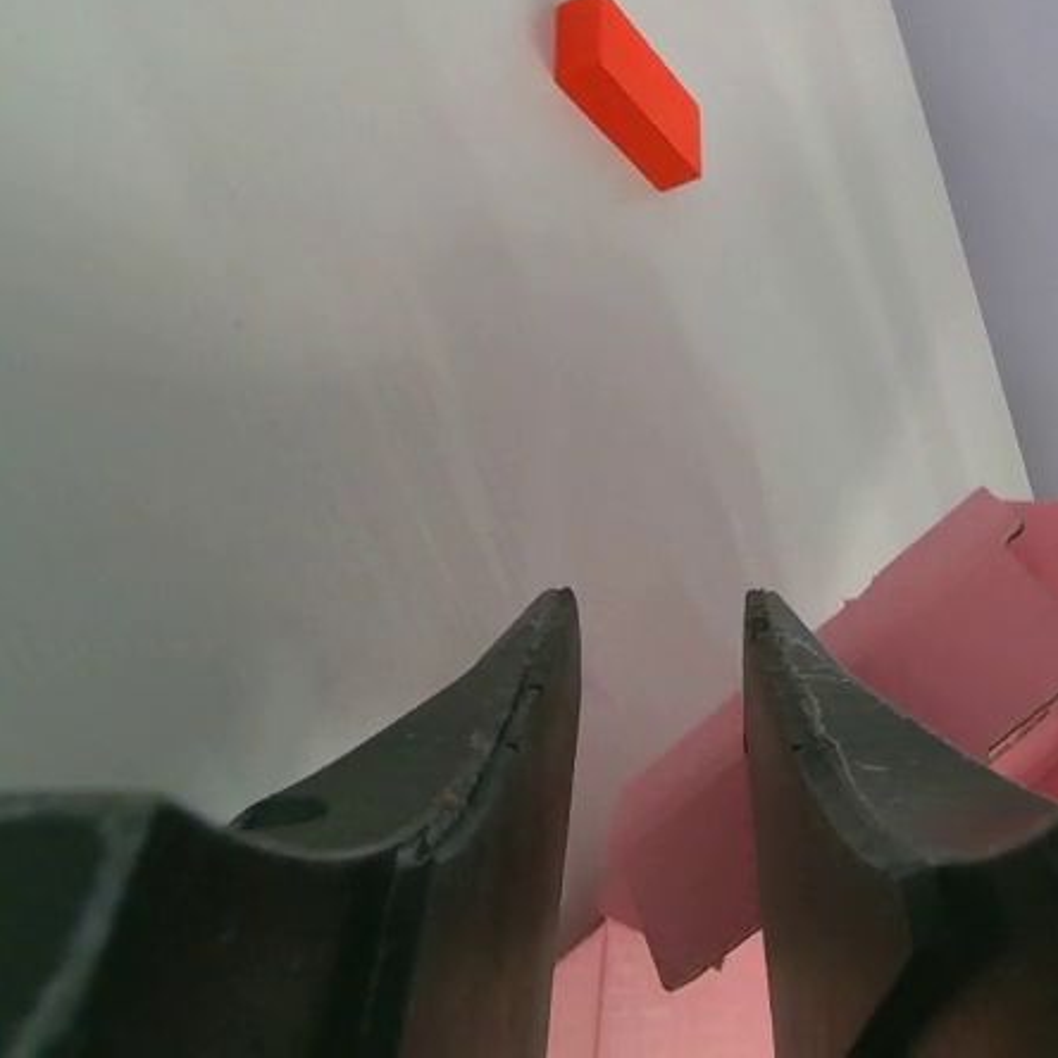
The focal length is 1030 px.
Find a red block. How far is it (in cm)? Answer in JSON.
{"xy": [625, 86], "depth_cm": 24.5}
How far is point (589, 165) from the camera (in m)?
0.248
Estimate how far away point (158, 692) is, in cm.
12.3
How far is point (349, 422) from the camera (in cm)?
16.0
